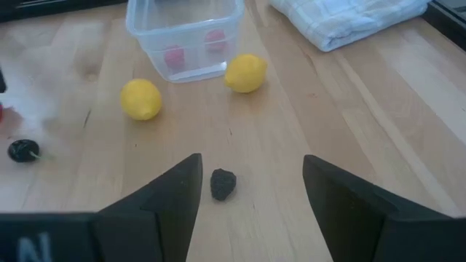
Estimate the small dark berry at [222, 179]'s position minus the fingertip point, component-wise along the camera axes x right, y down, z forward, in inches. (-0.8, 0.9, 3.9)
